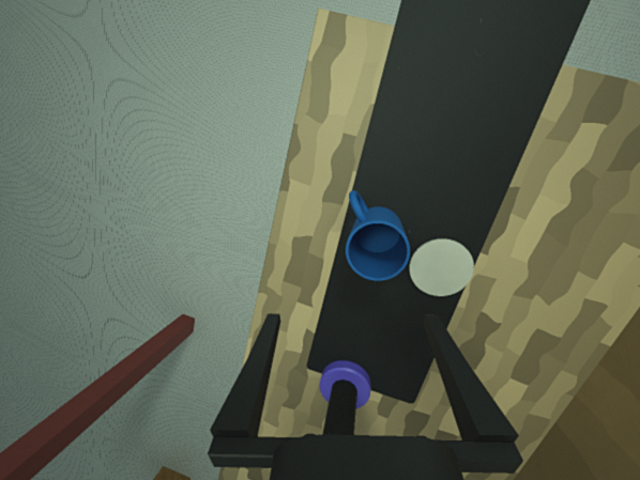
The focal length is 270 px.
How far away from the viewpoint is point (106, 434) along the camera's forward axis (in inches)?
77.55

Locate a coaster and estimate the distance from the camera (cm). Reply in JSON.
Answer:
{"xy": [441, 267], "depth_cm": 38.7}

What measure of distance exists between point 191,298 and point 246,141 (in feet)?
2.937

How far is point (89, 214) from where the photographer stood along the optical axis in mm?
1466

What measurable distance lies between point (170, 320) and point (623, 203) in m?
1.808

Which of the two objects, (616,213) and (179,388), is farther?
(179,388)

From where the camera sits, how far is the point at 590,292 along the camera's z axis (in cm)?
35.8

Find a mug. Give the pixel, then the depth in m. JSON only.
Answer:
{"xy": [376, 242], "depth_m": 0.398}

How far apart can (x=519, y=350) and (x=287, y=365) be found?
38.7cm

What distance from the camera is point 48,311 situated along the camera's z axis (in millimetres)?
1742

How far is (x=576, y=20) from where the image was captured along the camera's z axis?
0.937 ft

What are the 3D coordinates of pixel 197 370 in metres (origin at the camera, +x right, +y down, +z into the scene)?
(-0.722, 0.775, 1.614)

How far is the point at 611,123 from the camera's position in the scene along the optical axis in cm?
30.3

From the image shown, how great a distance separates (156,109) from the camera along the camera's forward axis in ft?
4.020

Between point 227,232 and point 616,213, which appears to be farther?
point 227,232

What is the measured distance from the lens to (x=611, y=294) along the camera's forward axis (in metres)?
0.353

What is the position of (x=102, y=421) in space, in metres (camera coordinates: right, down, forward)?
(-1.525, 1.279, 1.939)

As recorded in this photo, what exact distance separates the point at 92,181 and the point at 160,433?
1.668 m
